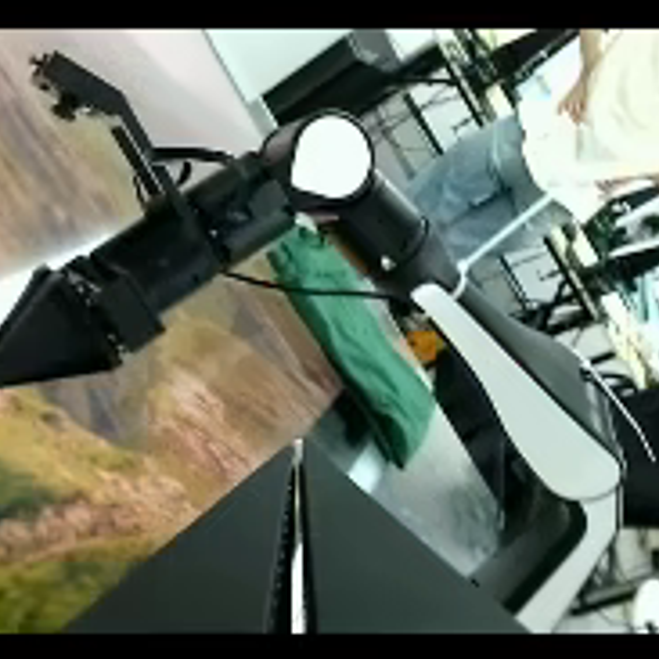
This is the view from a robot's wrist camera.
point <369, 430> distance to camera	1088 mm
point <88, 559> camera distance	622 mm
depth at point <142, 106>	970 mm
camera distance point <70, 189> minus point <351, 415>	-273 mm
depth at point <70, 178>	802 mm
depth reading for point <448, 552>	1123 mm
